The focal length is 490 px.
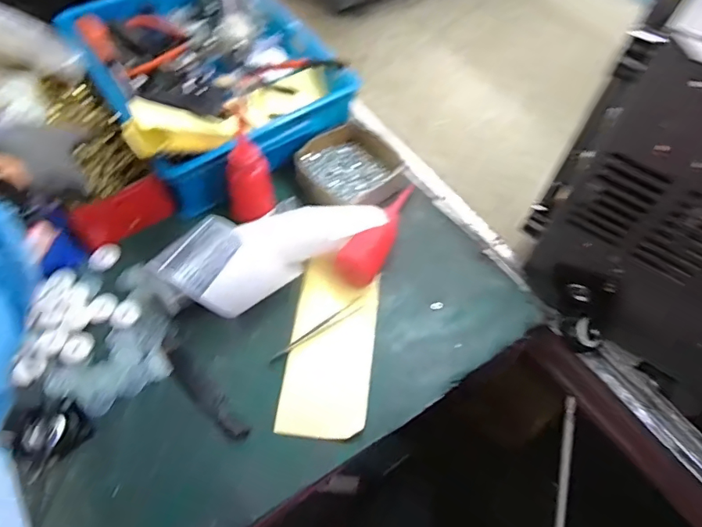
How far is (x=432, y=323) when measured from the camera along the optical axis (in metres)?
0.544

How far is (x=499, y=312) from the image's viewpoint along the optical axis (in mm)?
541

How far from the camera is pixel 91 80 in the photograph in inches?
25.28

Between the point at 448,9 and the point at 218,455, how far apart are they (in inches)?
33.72

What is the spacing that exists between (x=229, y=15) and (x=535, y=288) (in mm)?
547

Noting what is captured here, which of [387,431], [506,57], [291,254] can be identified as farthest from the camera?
[506,57]

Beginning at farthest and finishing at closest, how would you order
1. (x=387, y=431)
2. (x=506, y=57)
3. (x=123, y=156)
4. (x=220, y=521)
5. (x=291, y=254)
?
1. (x=506, y=57)
2. (x=123, y=156)
3. (x=291, y=254)
4. (x=387, y=431)
5. (x=220, y=521)

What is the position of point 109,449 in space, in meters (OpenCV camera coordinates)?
(-0.227, 0.175, 0.460)

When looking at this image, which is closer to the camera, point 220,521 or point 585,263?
point 220,521

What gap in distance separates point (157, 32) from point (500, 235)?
1.852ft

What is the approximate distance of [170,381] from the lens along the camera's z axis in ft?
1.625

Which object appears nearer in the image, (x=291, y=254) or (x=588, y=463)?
(x=291, y=254)

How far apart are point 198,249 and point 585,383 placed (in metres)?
0.459

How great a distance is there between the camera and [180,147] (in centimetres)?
53.9

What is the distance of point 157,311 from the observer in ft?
1.751

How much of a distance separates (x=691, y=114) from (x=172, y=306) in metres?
0.494

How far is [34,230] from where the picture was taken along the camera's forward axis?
0.450 m

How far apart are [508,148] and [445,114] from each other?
119mm

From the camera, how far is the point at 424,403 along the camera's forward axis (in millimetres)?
491

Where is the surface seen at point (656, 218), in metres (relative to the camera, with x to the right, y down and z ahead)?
(0.283, -0.042, 0.454)

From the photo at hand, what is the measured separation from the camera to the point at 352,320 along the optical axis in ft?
1.772

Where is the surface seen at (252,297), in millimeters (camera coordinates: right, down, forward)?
(-106, 37, 527)

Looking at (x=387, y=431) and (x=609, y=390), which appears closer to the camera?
(x=387, y=431)
